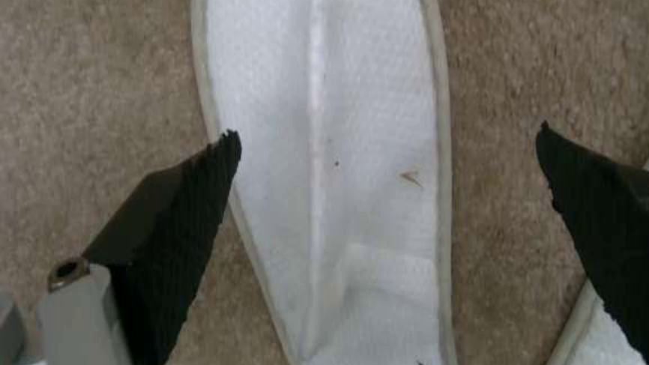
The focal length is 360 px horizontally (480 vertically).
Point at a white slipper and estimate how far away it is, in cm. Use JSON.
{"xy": [318, 41], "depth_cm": 12.2}
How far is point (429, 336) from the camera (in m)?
0.18
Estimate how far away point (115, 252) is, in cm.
7.0
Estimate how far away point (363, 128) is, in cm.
14.2
